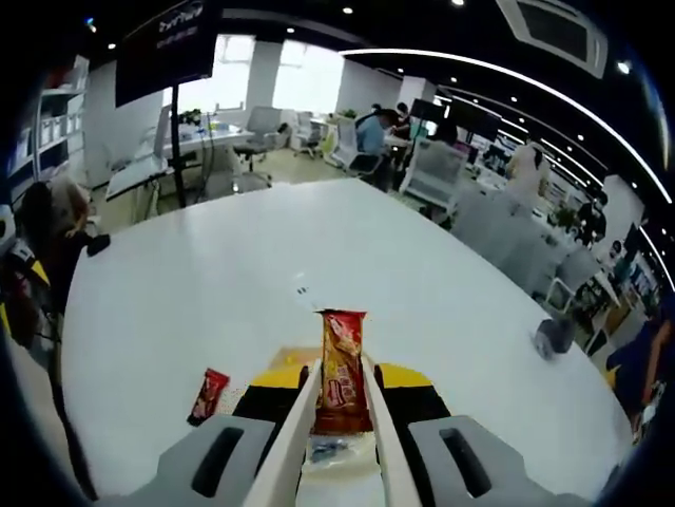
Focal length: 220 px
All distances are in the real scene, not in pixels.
- how far apart point (280, 239) and point (439, 372)
Answer in a sentence.
- My estimate is 46.0 centimeters.
- How far is point (268, 187) from me, looking through this camera? Answer in a sentence.
- The depth is 250.7 centimeters.
- So how far away from us is point (439, 372) in this picture? Tell me briefly.
- Estimated at 32.9 centimeters.
- need distance point (249, 284) to point (231, 165)
Tell me briefly.
- Close to 238.6 centimeters.
- In the actual world, point (268, 187) is how far from point (451, 363)? Tell me briefly.
- Close to 265.0 centimeters.
